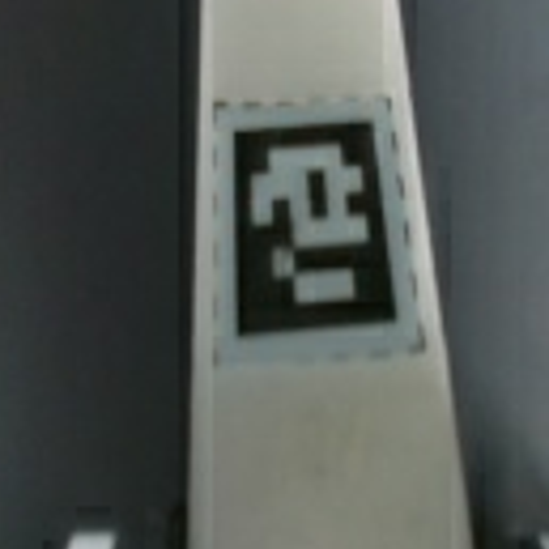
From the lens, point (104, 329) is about 13.6 in away.
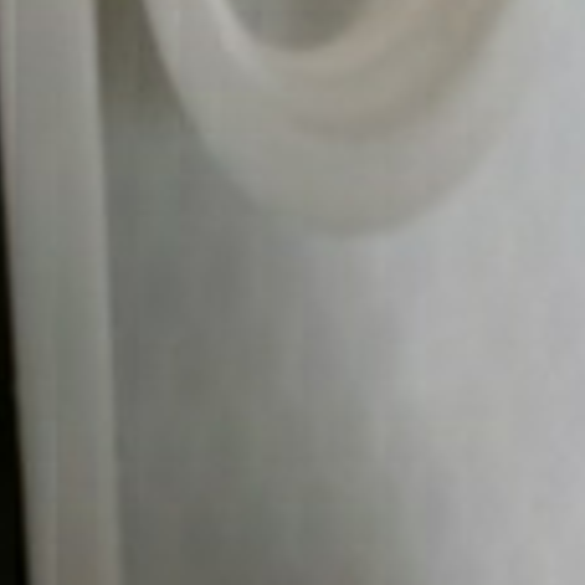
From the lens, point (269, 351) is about 3.7 in away.
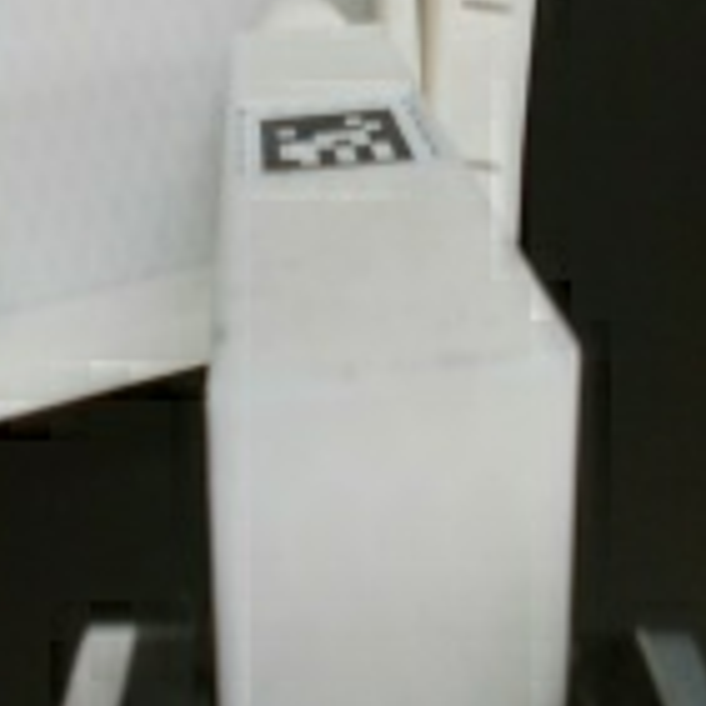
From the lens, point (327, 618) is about 2.8 in away.
